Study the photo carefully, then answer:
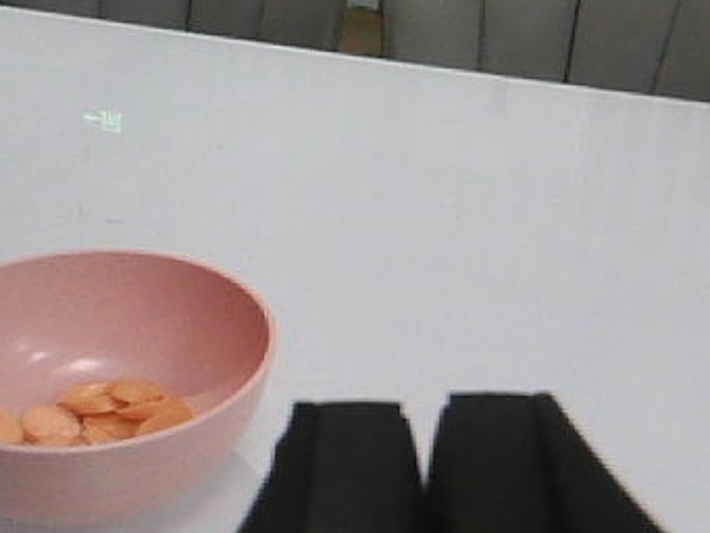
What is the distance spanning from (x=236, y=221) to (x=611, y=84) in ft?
2.70

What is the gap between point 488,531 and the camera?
0.318 ft

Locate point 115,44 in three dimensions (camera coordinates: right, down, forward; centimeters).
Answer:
(-20.8, -19.3, 89.0)

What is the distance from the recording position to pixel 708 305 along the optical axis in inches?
21.83

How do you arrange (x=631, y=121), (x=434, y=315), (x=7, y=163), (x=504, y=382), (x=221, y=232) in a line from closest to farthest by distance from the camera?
1. (x=504, y=382)
2. (x=434, y=315)
3. (x=221, y=232)
4. (x=7, y=163)
5. (x=631, y=121)

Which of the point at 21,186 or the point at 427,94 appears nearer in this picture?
the point at 21,186

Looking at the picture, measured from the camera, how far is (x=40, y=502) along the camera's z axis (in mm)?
335

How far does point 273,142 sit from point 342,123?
6.8 centimetres

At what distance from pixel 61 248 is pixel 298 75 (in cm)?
34.8

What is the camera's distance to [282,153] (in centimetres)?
70.2

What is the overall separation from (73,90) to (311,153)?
20.5 centimetres

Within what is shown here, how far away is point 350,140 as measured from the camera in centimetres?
73.1

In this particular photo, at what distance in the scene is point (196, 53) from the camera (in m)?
0.89

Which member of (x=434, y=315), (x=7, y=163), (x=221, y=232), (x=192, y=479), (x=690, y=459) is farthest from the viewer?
(x=7, y=163)

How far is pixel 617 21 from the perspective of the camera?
127.3 centimetres

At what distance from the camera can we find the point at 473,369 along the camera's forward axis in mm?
482

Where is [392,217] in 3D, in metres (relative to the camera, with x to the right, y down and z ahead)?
(0.023, -0.030, 0.623)

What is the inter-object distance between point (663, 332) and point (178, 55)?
51.8 cm

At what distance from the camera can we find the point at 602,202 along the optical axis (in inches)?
26.24

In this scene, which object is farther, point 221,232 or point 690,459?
point 221,232

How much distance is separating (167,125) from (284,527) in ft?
2.16

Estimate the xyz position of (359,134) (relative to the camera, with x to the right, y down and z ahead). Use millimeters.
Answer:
(3, -97, 745)

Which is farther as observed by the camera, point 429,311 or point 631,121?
point 631,121
